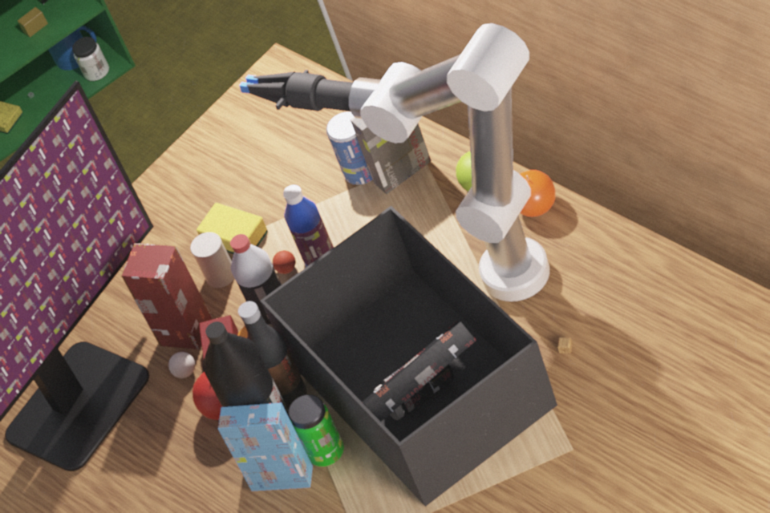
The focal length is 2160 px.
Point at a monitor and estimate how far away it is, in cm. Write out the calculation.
Location: (57, 280)
Edges: (76, 470), (77, 81)
Apparent span = sqrt((77 - 76)^2 + (470 - 81)^2) = 389 px
Actual span: about 63.5 cm
Distance = focal length * actual span / apparent span = 2160 * 63.5 / 389 = 352.6 cm
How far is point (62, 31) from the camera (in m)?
5.128
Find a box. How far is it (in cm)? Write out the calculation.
Location: (419, 370)
Edges: (371, 411), (467, 329)
Apparent span = sqrt((467 - 371)^2 + (411 - 329)^2) = 126 px
Actual span: about 19.3 cm
Distance = focal length * actual span / apparent span = 2160 * 19.3 / 126 = 330.9 cm
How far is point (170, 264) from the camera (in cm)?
343.8
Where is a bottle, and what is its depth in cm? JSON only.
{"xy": [273, 353], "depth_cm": 333.5}
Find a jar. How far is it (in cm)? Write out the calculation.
Location: (316, 430)
Edges: (299, 438), (333, 421)
Apparent span = sqrt((333 - 299)^2 + (438 - 421)^2) = 38 px
Actual span: about 5.9 cm
Distance = focal length * actual span / apparent span = 2160 * 5.9 / 38 = 335.4 cm
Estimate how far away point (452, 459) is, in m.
3.236
